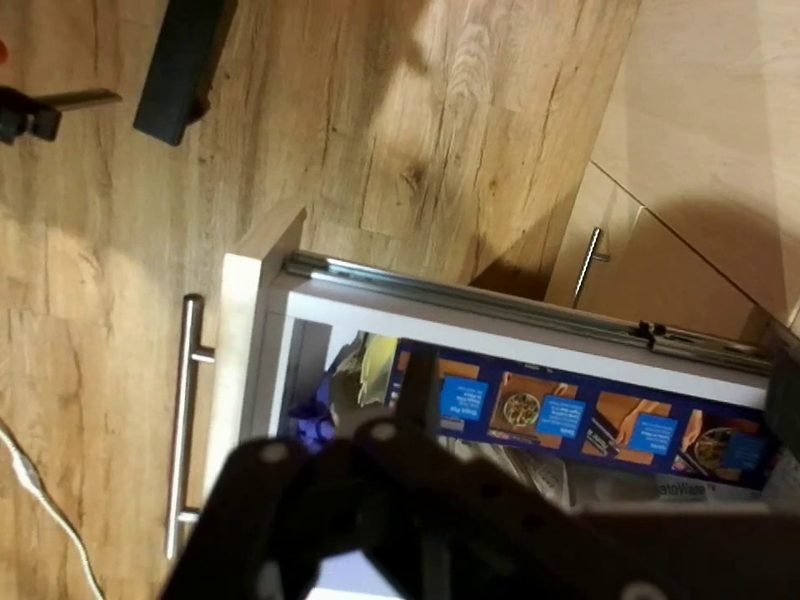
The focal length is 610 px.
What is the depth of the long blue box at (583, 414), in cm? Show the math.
Real span ≈ 5.9 cm
Opposite edges: (575, 460), (591, 375)
Apparent span = √((591 − 575)² + (460 − 375)²) = 86 px
Distance from the camera = focal length × real span ÷ apparent span = 610 × 5.9 ÷ 86 = 41.8 cm
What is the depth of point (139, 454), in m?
1.30
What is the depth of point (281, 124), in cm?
107.4
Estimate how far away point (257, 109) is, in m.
1.06
